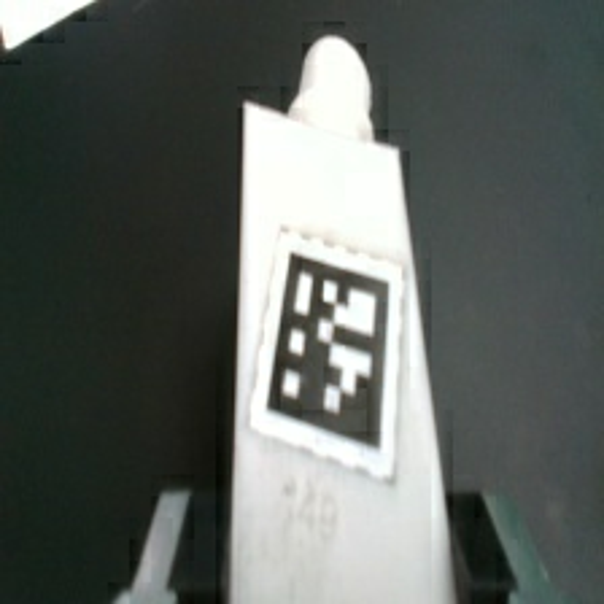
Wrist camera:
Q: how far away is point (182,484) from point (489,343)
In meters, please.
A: 0.08 meters.
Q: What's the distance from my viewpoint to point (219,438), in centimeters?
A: 11 centimeters.
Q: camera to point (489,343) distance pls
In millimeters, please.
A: 119 millimeters.
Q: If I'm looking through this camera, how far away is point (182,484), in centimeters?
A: 10 centimeters.
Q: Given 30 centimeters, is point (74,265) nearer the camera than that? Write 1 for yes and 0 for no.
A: 1
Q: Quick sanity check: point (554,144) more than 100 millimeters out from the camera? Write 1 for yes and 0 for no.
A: 1
